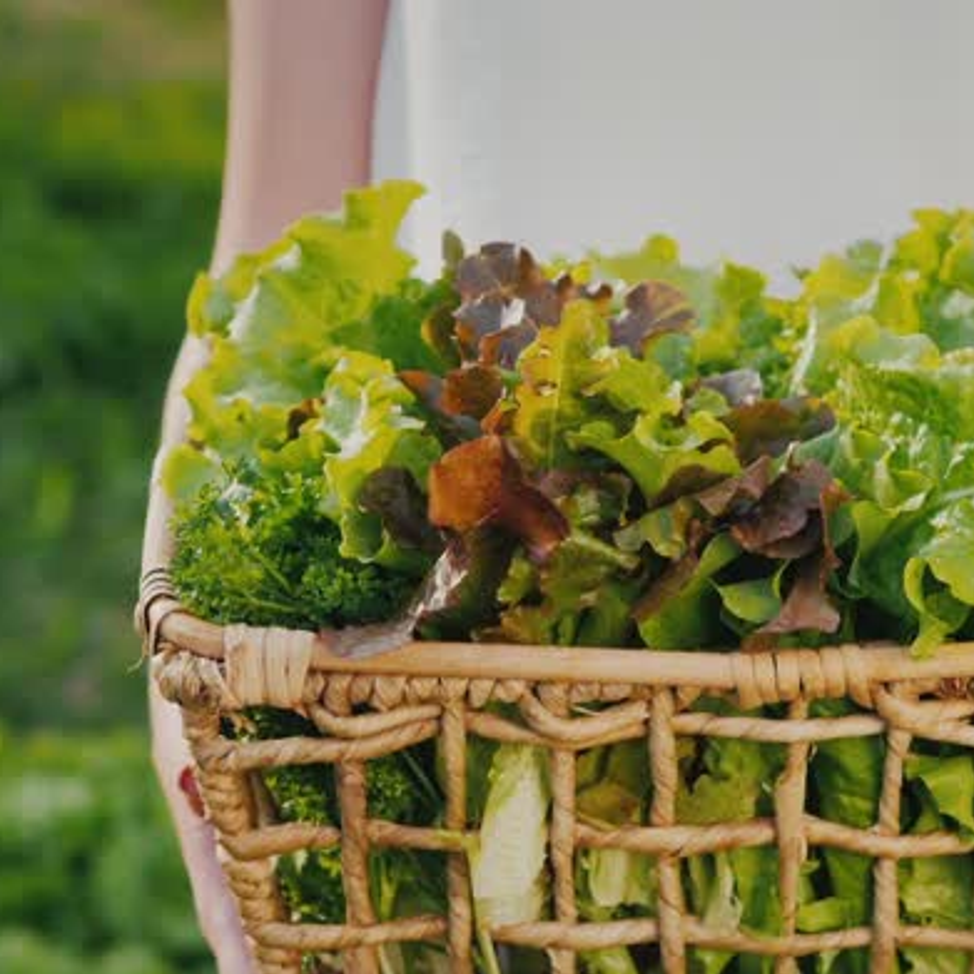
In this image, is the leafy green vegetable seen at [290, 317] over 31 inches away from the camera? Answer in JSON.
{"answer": true}
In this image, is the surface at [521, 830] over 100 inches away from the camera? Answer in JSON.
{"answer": false}
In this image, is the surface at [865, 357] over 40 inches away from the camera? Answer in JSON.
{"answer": true}
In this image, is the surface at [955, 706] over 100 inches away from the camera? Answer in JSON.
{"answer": false}
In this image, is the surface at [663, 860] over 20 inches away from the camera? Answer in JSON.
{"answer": true}
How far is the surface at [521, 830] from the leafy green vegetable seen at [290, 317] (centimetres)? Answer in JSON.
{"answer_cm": 28.8}
